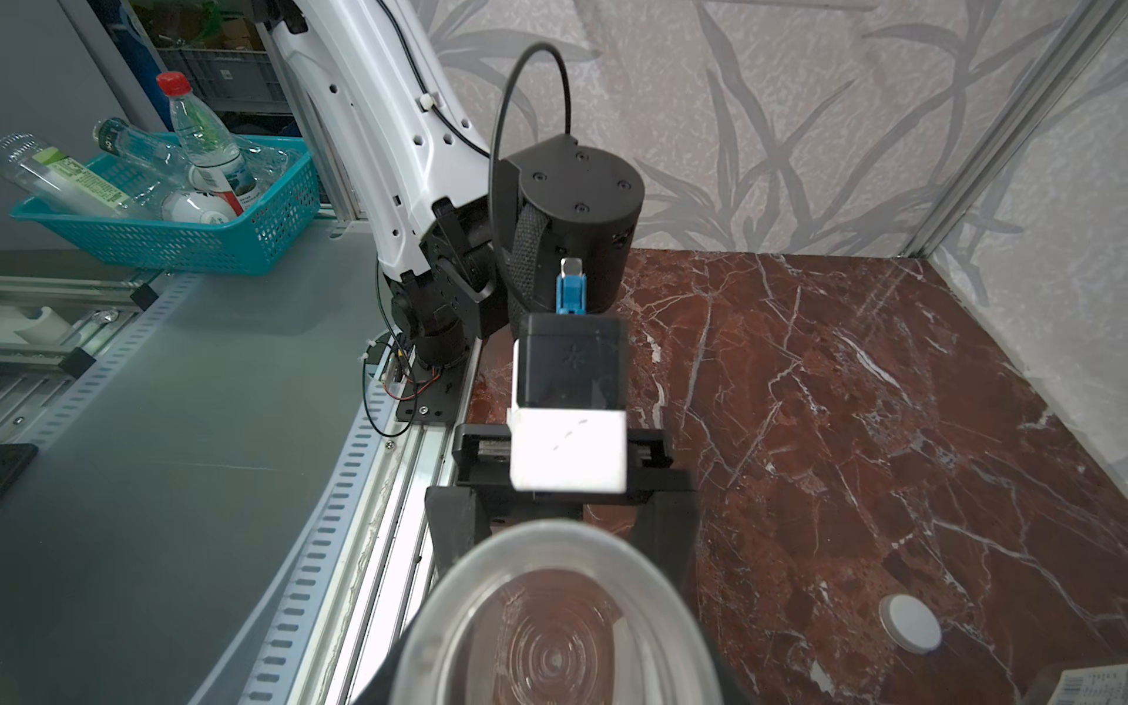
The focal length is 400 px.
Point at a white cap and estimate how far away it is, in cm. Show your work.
Position in the image: (910, 623)
Opposite edges: (890, 637), (929, 609)
Size in pixels = sqrt((929 - 890)^2 + (637 - 609)^2) = 48 px
Real size ≈ 4.3 cm
Distance from the camera = focal length * real size / size in pixels = 400 * 4.3 / 48 = 35.8 cm
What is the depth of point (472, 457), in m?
0.179
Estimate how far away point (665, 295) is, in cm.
60.6
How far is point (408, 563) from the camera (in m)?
0.377
